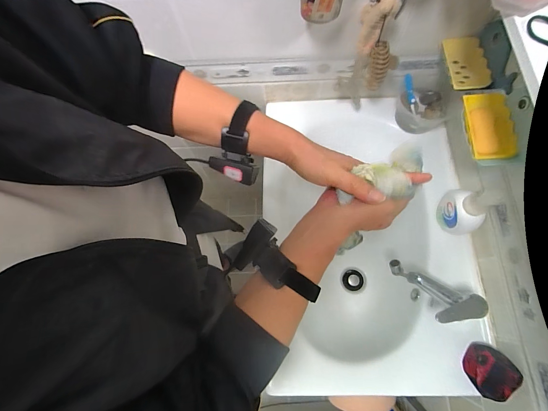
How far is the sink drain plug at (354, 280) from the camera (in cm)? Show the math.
Edges: (341, 280), (364, 280)
Physical span ≈ 6.5 cm
Span in the image = 364 - 341 = 23 px
Focal length ≈ 280 px
Depth = focal length · physical span / span in the image = 280 · 6.5 / 23 = 79.1 cm
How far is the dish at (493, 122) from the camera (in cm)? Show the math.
Edges: (485, 92), (495, 160)
Physical span ≈ 12.8 cm
Span in the image = √((495 - 485)² + (160 - 92)²) = 69 px
Depth = focal length · physical span / span in the image = 280 · 12.8 / 69 = 51.9 cm
